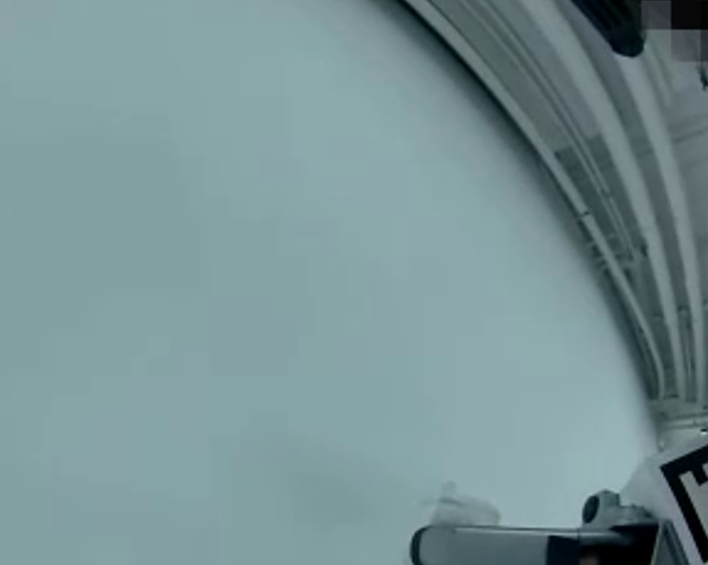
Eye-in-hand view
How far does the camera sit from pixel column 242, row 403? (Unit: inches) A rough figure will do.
12 inches
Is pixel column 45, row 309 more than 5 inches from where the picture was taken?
Yep
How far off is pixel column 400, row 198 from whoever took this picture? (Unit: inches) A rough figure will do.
26 inches
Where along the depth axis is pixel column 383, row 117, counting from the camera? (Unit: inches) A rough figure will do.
30 inches
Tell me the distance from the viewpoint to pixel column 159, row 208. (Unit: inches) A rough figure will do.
13 inches
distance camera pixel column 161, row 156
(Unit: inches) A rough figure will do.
14 inches
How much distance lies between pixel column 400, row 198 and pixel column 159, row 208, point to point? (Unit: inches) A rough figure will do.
16 inches
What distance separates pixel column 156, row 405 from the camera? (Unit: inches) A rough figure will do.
10 inches
